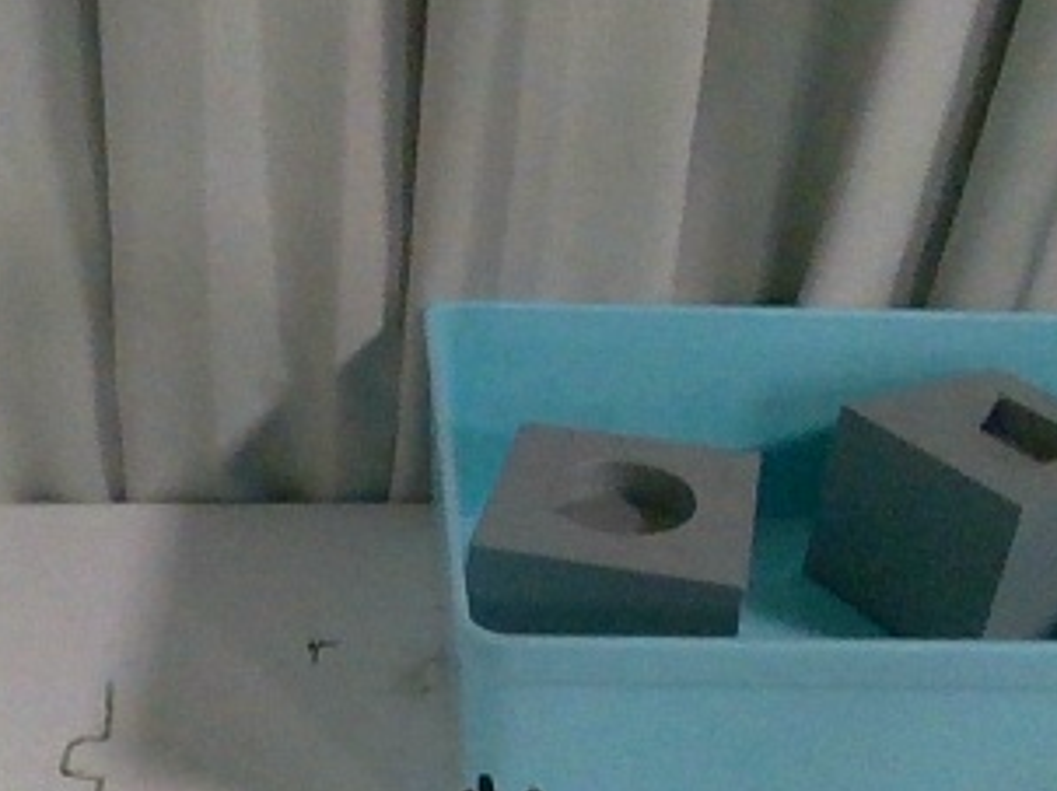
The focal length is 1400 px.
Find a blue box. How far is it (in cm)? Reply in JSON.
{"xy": [1020, 789], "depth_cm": 41.2}
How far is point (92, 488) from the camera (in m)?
0.636
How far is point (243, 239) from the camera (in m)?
0.560
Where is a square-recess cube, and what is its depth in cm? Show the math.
Pixel: (607, 533)
Opposite edges: (482, 523), (749, 555)
Span in the image = √((749 − 482)² + (555 − 523)²) = 269 px
Actual span ≈ 8.7 cm
Distance = focal length × actual span ÷ span in the image = 1400 × 8.7 ÷ 269 = 45.3 cm
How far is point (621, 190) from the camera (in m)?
0.555
